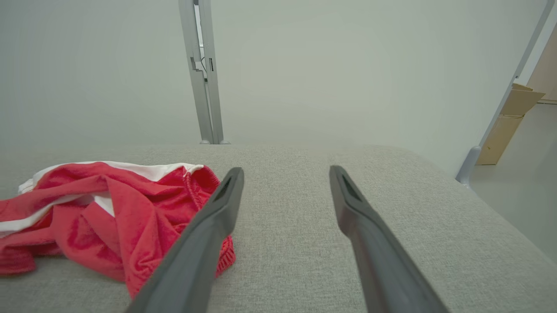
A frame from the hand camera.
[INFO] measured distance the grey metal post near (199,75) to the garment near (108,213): 21.5 inches
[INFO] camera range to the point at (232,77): 25.4 inches
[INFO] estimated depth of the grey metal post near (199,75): 25.1 inches
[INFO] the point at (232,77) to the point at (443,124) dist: 28.7 inches
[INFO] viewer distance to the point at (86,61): 23.8 inches
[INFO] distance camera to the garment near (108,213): 7.3 inches
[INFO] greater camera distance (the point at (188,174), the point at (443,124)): The point at (443,124)
